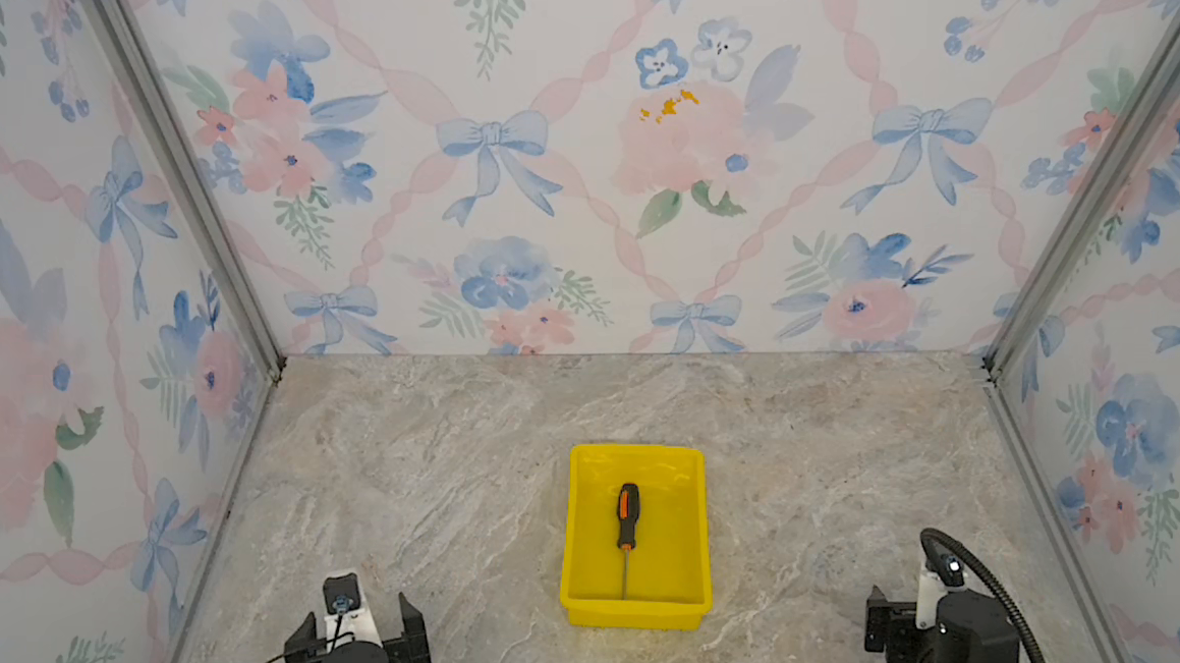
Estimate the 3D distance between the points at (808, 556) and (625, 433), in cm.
32.0
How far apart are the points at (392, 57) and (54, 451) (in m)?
0.569
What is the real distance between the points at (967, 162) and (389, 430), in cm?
88.1
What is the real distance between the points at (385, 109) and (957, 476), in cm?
91.4
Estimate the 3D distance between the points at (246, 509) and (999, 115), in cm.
110.5
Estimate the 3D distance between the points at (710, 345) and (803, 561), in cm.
41.1
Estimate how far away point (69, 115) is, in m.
0.790
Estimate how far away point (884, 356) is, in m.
1.232
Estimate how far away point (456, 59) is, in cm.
89.7
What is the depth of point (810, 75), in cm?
91.5
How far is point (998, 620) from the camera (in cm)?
65.4
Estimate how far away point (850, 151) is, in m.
0.984
